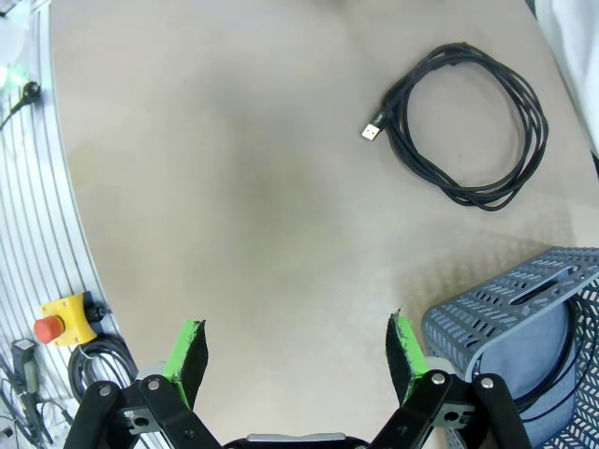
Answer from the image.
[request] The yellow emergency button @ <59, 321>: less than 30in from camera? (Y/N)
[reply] Y
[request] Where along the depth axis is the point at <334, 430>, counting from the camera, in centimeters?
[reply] 32.1cm
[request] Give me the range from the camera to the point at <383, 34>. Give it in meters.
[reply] 0.300m
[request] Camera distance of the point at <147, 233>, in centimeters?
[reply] 31.2cm
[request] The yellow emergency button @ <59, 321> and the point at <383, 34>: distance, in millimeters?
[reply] 564mm
